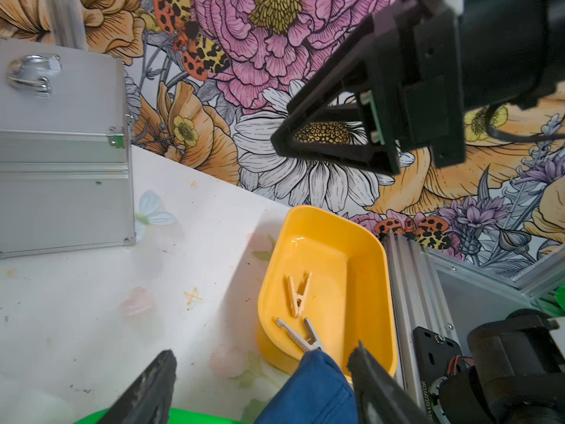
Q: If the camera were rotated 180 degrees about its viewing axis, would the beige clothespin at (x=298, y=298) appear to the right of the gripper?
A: No
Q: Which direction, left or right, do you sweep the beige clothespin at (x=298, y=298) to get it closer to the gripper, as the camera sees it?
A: Left
